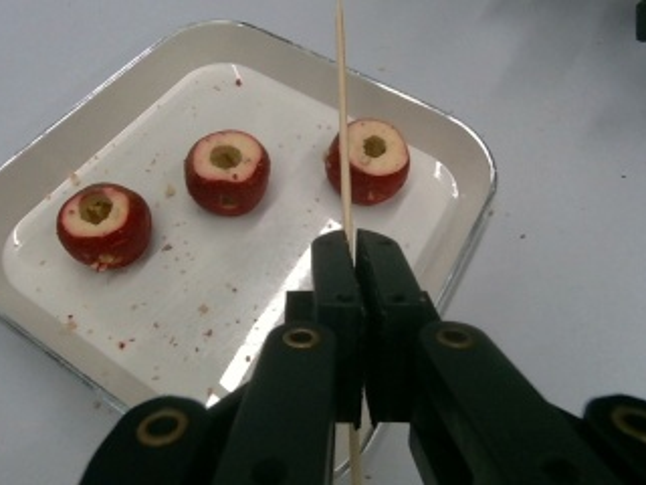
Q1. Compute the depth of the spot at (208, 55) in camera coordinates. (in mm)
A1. 199 millimeters

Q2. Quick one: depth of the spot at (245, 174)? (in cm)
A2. 14.9 centimeters

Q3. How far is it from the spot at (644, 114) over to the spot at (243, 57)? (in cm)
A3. 19.2 centimeters

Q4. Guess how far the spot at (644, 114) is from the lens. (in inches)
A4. 8.4 inches

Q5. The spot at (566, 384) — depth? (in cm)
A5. 14.6 centimeters

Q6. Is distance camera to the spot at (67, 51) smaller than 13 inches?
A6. yes

